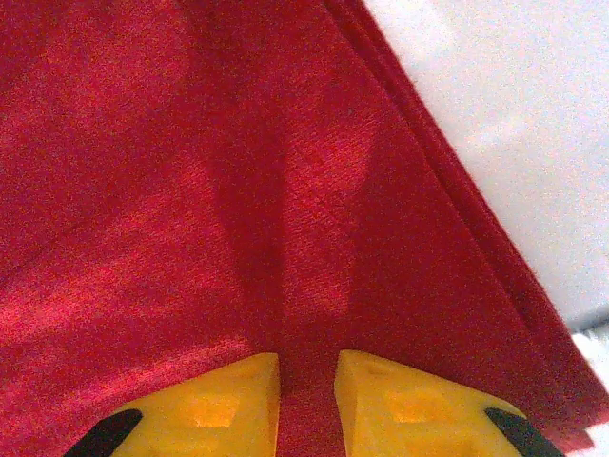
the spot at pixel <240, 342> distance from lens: 9.3 centimetres.
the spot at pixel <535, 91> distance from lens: 7.4 centimetres.
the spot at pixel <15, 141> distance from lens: 9.3 centimetres.
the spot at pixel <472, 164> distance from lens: 7.8 centimetres.
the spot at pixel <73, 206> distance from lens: 9.6 centimetres.
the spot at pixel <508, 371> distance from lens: 8.3 centimetres.
